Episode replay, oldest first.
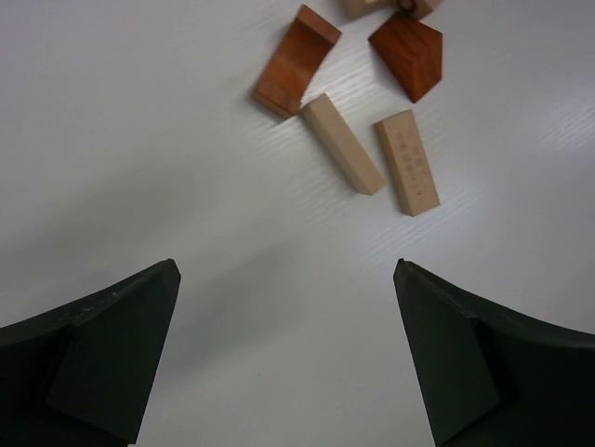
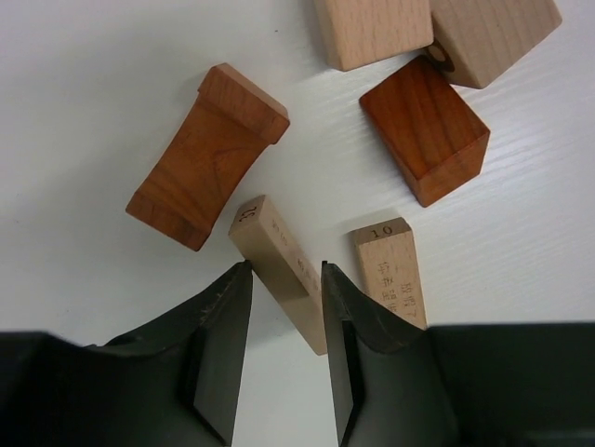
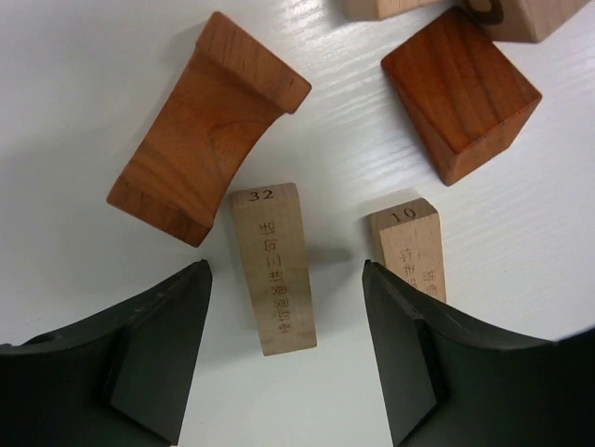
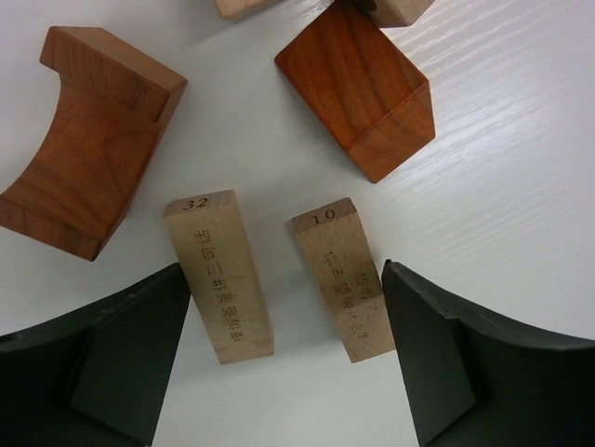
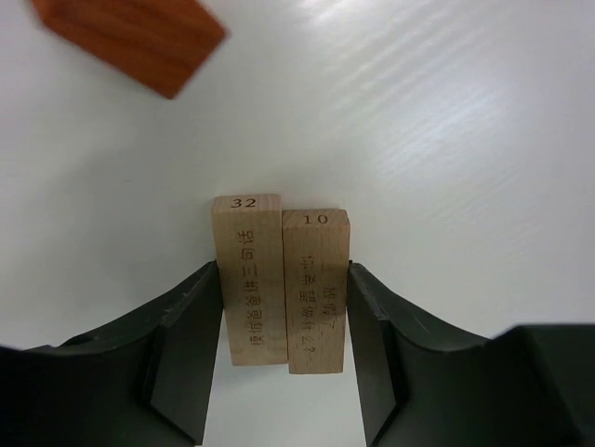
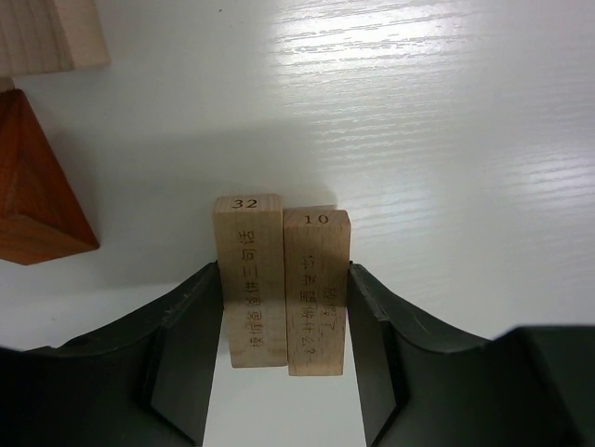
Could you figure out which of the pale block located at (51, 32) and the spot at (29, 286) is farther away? The spot at (29, 286)
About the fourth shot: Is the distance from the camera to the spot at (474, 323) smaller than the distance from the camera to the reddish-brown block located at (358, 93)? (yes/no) Yes
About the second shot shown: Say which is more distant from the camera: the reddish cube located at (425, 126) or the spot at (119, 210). The spot at (119, 210)
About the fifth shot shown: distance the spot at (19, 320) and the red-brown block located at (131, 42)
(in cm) 12.7 cm
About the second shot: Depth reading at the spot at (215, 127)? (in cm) 13.5 cm
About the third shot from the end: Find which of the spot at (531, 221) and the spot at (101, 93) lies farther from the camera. The spot at (531, 221)
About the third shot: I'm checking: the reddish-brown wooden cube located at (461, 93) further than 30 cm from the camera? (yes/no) No
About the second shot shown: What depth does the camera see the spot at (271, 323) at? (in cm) 18.9 cm
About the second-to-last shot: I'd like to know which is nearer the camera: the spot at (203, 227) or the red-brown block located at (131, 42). The red-brown block located at (131, 42)
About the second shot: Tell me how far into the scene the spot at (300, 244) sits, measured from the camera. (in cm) 17.1 cm
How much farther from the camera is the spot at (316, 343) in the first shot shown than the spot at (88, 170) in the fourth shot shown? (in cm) 17.2 cm
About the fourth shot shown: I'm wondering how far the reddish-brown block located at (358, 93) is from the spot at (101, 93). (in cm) 6.9 cm
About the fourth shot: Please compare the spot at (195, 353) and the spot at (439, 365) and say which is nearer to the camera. The spot at (439, 365)
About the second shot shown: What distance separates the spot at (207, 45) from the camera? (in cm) 13.2 cm
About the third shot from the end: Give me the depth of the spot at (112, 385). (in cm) 8.9 cm
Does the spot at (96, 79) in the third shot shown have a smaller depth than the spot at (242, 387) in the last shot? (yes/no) Yes
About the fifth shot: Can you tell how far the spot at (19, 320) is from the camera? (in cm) 15.2 cm
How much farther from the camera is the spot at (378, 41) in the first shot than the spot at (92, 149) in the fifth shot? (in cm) 12.6 cm
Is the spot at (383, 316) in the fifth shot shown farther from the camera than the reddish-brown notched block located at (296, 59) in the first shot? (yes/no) No
